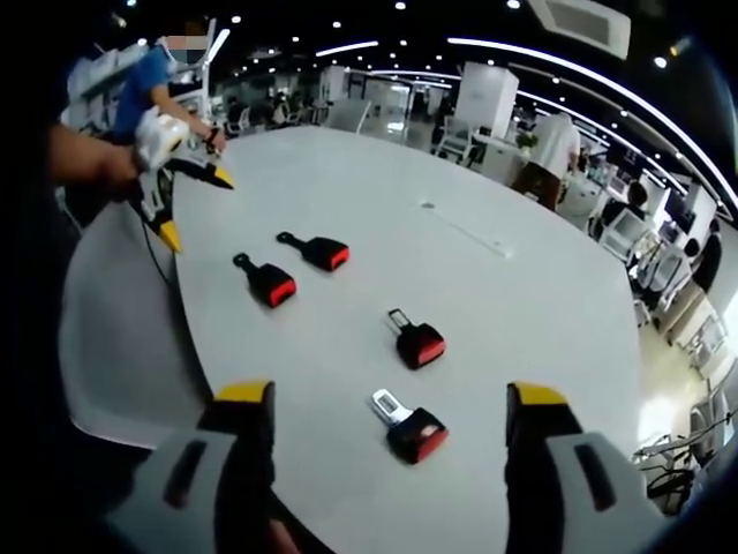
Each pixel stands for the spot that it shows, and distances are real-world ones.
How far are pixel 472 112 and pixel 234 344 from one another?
4.802 m

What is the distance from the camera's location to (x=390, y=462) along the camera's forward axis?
19.8 centimetres

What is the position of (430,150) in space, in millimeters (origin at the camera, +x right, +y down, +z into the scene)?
(1053, -2599, 4359)

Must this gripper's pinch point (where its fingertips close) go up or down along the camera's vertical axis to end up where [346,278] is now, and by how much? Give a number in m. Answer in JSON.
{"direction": "up", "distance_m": 0.063}

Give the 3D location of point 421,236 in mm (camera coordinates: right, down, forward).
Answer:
(91, -92, 505)

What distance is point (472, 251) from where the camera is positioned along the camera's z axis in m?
0.490

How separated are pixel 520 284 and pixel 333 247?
0.365m

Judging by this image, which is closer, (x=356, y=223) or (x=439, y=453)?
(x=439, y=453)

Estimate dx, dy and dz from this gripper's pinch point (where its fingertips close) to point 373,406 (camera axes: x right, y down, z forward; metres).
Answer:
(-0.010, 0.079, 0.117)

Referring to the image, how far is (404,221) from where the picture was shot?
1.787 ft

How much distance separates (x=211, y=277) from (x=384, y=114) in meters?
5.652

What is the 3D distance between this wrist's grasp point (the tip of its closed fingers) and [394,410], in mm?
144

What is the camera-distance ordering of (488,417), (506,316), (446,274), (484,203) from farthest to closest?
(484,203) → (446,274) → (506,316) → (488,417)

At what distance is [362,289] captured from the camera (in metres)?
0.371

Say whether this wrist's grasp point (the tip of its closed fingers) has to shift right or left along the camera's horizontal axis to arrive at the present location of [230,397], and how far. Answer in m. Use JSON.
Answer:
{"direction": "left", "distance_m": 0.068}

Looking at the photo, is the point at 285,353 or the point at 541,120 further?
the point at 541,120

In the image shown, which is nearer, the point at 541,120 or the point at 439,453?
the point at 439,453

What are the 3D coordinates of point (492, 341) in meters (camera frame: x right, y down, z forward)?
(0.169, 0.091, 0.325)

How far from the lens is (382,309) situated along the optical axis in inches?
13.63

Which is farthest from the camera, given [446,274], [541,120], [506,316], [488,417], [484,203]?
[541,120]

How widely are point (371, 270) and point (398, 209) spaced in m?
0.248

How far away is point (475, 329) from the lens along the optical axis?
33.8cm

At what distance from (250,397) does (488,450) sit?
262 millimetres

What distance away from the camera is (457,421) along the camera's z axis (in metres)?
0.235

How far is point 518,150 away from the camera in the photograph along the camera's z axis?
2.117 m

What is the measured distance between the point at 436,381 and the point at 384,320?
110 millimetres

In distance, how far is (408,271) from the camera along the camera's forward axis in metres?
0.414
